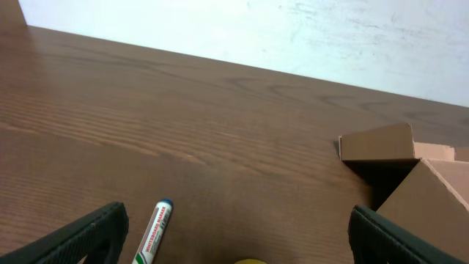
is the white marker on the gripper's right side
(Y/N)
N.

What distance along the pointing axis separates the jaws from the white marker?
Approximately 3.7 inches.

